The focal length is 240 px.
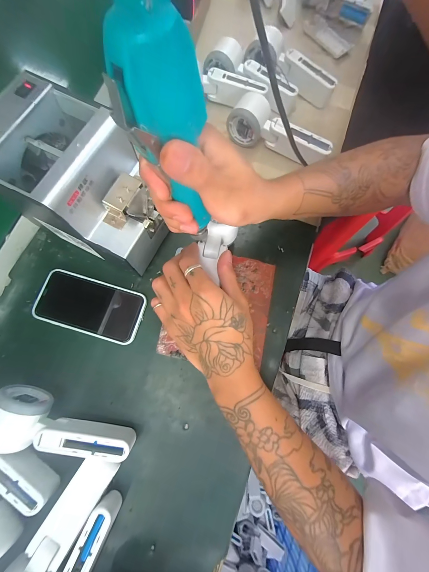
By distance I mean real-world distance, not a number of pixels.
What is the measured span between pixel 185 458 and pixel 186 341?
165 millimetres

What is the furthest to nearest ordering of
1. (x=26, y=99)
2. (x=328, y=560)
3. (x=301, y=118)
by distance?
(x=301, y=118) → (x=26, y=99) → (x=328, y=560)

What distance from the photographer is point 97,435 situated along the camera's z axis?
266mm

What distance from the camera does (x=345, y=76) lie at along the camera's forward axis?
459 mm

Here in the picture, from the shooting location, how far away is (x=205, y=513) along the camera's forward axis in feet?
0.93

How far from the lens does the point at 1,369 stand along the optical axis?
1.037ft

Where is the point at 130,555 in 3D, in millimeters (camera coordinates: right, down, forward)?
(-96, 307, 269)

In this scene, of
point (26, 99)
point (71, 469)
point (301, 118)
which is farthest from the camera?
point (301, 118)

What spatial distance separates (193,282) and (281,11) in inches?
23.72

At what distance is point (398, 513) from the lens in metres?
0.20

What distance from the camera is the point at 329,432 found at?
0.40m

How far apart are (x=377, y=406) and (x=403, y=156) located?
29.5 cm

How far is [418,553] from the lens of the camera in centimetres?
18.4

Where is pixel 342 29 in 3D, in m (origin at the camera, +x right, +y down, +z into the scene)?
(0.263, -0.528, 0.485)

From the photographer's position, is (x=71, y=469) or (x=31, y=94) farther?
(x=71, y=469)

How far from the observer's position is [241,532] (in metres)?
0.80

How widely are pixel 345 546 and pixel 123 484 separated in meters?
0.24

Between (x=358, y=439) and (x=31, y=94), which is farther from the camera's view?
(x=358, y=439)

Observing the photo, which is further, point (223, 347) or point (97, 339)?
point (97, 339)

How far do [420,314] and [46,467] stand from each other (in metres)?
0.46

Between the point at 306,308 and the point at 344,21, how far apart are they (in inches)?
23.18

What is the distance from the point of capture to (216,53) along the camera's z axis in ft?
1.26

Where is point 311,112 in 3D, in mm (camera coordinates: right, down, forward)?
(178, -317, 432)
